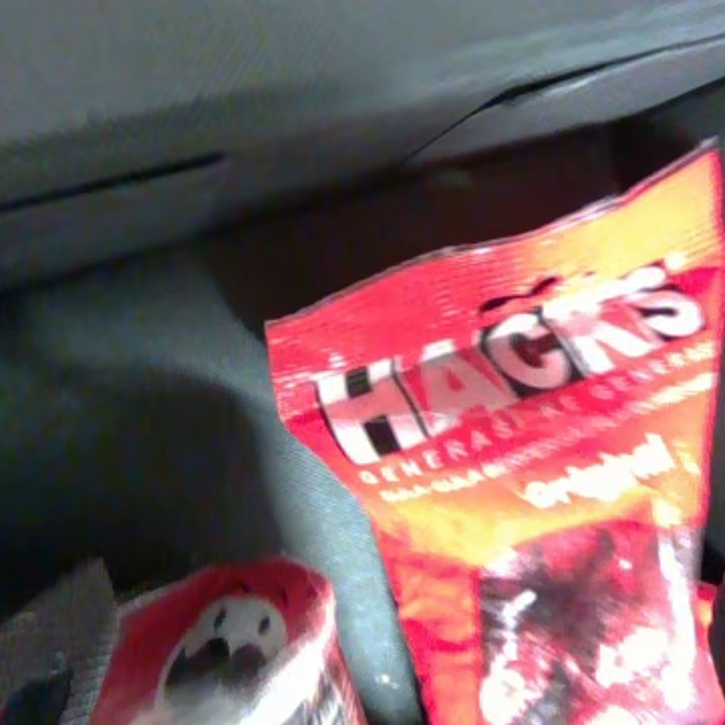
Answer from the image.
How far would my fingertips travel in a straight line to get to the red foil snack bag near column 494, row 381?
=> About 2.2 in.
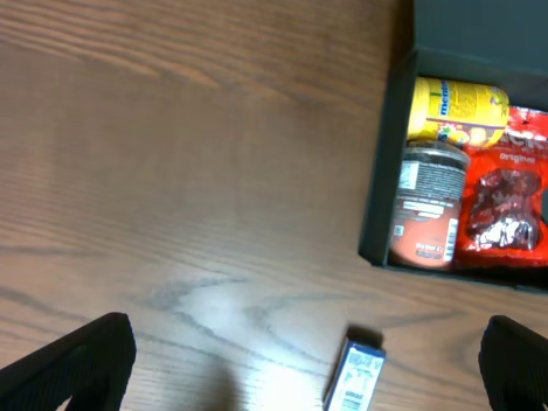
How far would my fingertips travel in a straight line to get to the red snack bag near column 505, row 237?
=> About 12.3 in.
